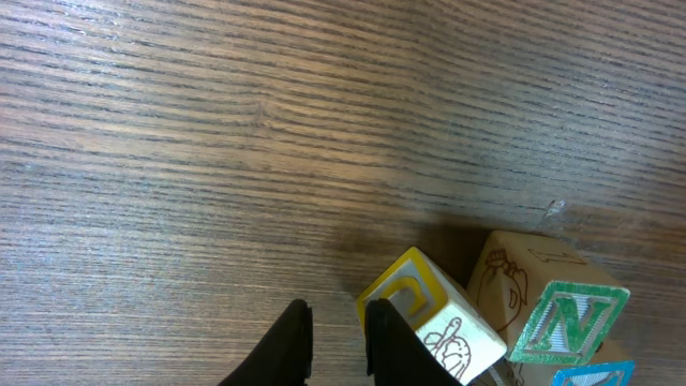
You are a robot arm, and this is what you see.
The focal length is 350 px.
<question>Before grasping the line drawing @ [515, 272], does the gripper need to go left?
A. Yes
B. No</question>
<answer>B. No</answer>
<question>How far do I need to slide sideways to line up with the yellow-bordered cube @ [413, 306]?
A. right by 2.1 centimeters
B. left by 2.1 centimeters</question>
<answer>A. right by 2.1 centimeters</answer>
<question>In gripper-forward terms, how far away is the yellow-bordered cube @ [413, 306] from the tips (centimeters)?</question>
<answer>0.7 centimeters.</answer>
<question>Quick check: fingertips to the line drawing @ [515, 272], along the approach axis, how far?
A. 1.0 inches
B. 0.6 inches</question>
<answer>B. 0.6 inches</answer>
